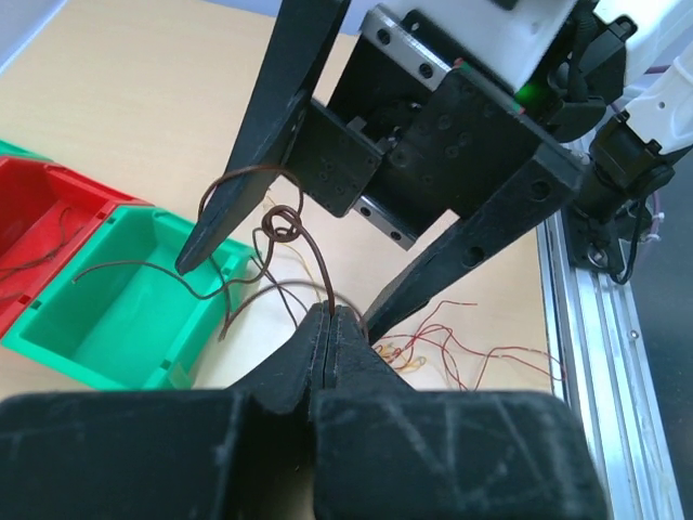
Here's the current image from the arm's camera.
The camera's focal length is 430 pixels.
distance from the point at (230, 363) to the point at (34, 421) (mm)	383
foreground pick, the point at (236, 76) vs the point at (214, 470)	point at (214, 470)
the point at (564, 332) z distance from camera (mm)	471
proximity winner the point at (34, 421) vs the point at (321, 375)	point at (34, 421)
3D dist the point at (532, 264) to the point at (236, 76) (mm)	469
